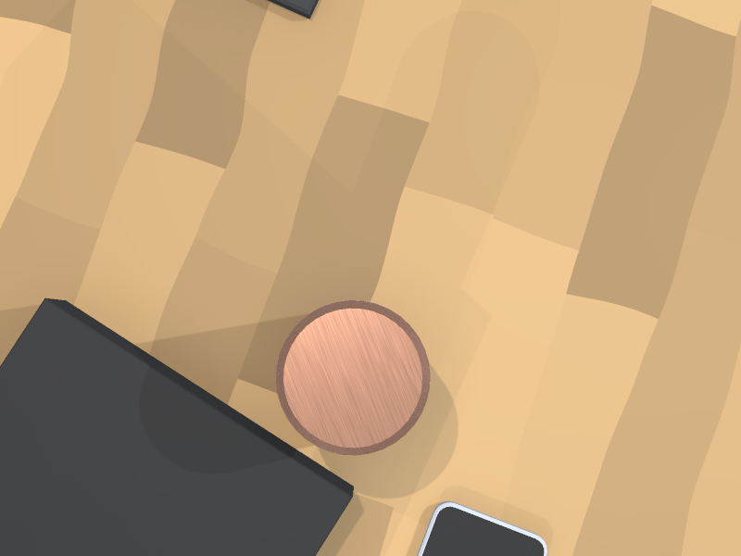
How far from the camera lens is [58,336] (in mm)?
551

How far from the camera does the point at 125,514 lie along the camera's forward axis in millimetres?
545

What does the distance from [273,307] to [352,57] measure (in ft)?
0.508

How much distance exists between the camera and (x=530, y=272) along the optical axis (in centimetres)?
59.3

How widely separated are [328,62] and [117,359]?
21.2 cm

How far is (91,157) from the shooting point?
596 millimetres

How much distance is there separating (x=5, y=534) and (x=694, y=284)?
1.351 feet

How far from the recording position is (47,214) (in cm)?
59.5

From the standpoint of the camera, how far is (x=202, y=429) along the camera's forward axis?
548 mm

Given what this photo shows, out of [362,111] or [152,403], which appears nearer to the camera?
[152,403]

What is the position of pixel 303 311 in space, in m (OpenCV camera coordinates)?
(-0.039, 0.020, 0.591)

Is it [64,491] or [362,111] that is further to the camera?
[362,111]

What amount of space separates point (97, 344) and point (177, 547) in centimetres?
11.8

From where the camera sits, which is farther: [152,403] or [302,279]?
[302,279]

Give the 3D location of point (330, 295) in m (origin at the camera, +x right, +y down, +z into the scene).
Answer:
(-0.024, 0.010, 0.592)

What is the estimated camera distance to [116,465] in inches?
21.53

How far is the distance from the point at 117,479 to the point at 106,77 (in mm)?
235

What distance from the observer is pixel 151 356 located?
1.924 ft

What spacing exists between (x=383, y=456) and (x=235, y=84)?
0.772 ft

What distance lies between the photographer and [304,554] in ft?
1.785

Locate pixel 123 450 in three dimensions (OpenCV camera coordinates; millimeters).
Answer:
(-134, 94, 547)
